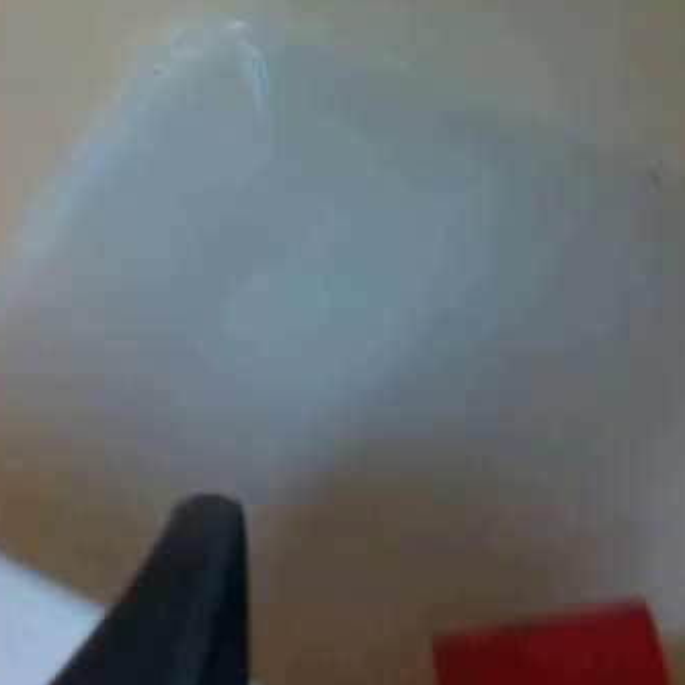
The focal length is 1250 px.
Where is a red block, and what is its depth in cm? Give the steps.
Location: (552, 657)
Edge pixels: (433, 651), (661, 651)
Span in pixels = 661 - 433 = 228 px
Real span ≈ 5.7 cm
Depth = focal length × real span / span in pixels = 1250 × 5.7 / 228 = 31.2 cm
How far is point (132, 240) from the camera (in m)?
0.41
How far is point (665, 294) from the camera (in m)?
0.39
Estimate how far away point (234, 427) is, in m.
0.38
